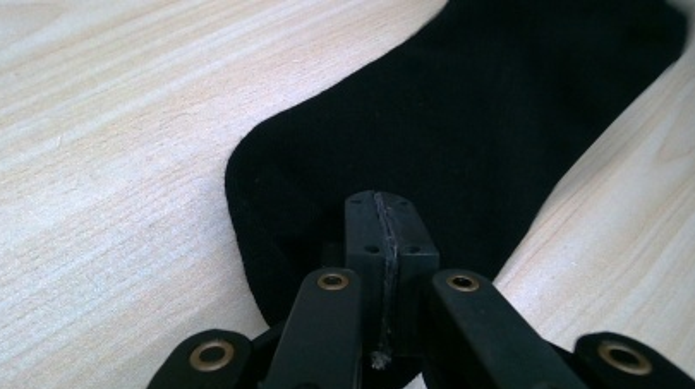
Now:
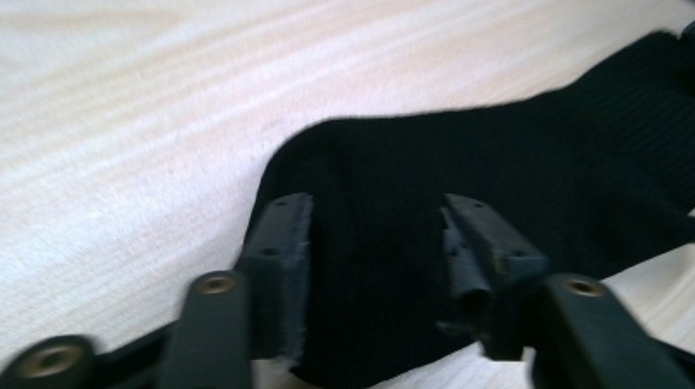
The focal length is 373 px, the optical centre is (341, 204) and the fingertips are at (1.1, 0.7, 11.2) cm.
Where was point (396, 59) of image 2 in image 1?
[317, 36]
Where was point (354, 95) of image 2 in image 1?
[267, 78]
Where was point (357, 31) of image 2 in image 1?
[270, 10]
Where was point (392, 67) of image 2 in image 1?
[310, 45]
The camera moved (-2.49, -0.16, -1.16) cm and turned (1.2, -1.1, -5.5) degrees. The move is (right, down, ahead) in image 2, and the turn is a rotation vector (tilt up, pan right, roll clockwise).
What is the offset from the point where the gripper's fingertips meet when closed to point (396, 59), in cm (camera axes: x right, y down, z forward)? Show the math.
In image 1: (317, 36)
Lens distortion: small
Corrected for the turn = (317, 36) rotated by (-1.2, 1.1, 5.5) degrees = (340, 44)
Disparity in x = 340 - 396 = -56 px
Pixels from centre = 340 - 341 = -1 px
Depth = (focal length * move right - pixels from centre * move ahead) / disparity = (373 * (-2.49) - (-1) * (-1.16)) / (-56) = (-928.77 - 1.16) / (-56) = -929.93 / (-56) = 16.6 cm
Right of the camera = (x - centre x) * depth / focal length = (396 - 341) * 16.6 / 373 = 2.4 cm
Down from the camera = (y - centre y) * depth / focal length = (59 - 204) * 16.6 / 373 = -6.5 cm
From the fingertips = (right, down, depth) - fingertips = (2.4, -6.5, 16.6) - (1.1, 0.7, 11.2) = (1.3, -7.2, 5.4) cm
Would closing now pinch that exact spot? no
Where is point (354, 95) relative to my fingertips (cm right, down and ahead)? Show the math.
In image 1: (267, 78)
Lens distortion: small
Corrected for the turn = (267, 78) rotated by (-1.2, 1.1, 5.5) degrees = (287, 81)
Disparity in x = 287 - 354 = -67 px
Pixels from centre = 287 - 341 = -54 px
Depth = (focal length * move right - pixels from centre * move ahead) / disparity = (373 * (-2.49) - (-54) * (-1.16)) / (-67) = (-928.77 - 62.64) / (-67) = -991.41 / (-67) = 14.8 cm
Right of the camera = (x - centre x) * depth / focal length = (354 - 341) * 14.8 / 373 = 0.5 cm
Down from the camera = (y - centre y) * depth / focal length = (95 - 204) * 14.8 / 373 = -4.3 cm
From the fingertips = (right, down, depth) - fingertips = (0.5, -4.3, 14.8) - (1.1, 0.7, 11.2) = (-0.6, -5.0, 3.6) cm
Would closing now pinch that exact spot? no
